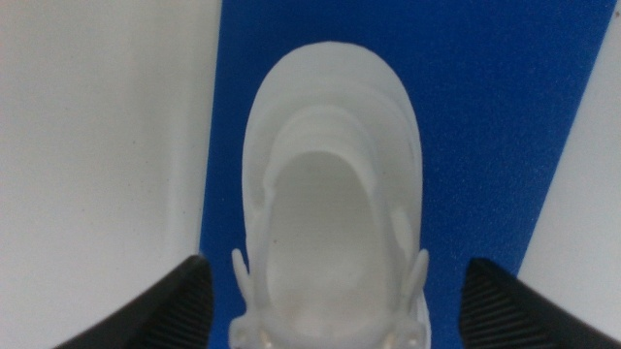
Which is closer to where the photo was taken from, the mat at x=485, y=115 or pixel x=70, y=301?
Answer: The mat at x=485, y=115.
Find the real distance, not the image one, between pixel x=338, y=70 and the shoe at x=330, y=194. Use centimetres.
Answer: 3.6 centimeters.
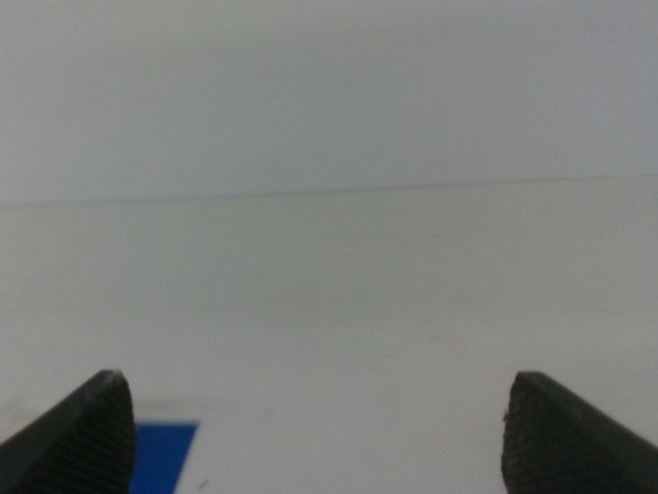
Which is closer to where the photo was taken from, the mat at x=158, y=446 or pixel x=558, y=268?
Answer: The mat at x=158, y=446.
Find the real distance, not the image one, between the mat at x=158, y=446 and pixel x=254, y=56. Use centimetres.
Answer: 36.6 centimeters.
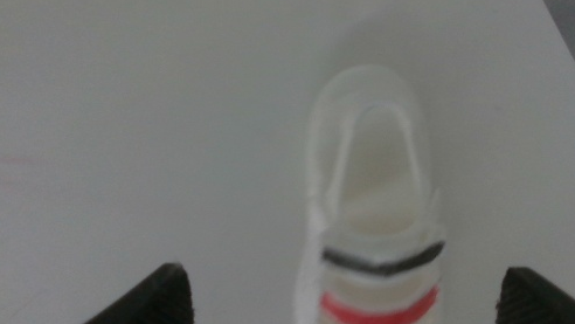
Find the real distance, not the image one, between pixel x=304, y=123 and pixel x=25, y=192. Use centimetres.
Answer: 11.5 centimeters.
